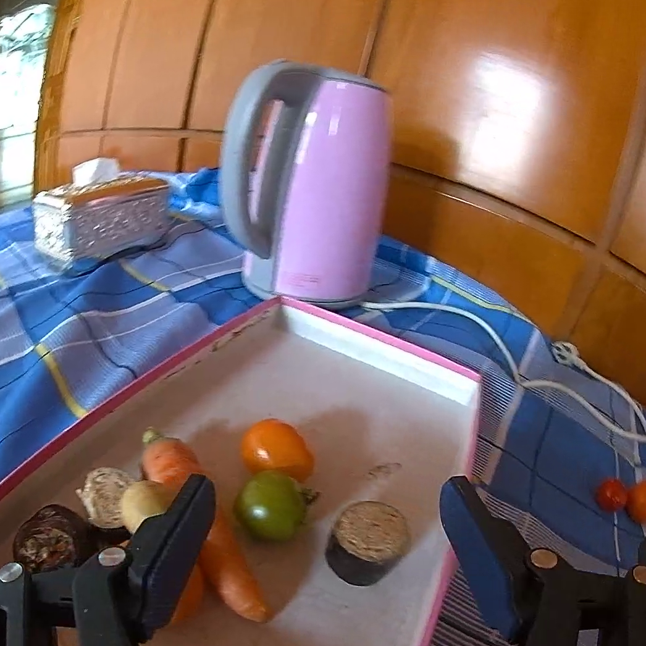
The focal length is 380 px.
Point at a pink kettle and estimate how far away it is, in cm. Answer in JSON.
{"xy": [307, 222], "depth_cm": 32.9}
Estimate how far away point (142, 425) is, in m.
0.207
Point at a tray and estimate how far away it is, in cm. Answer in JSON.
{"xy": [386, 414], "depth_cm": 27.0}
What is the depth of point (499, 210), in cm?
43.3
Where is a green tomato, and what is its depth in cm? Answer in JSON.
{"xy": [269, 506], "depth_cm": 15.8}
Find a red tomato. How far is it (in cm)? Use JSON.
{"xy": [612, 494], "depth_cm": 23.5}
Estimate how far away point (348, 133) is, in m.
0.289
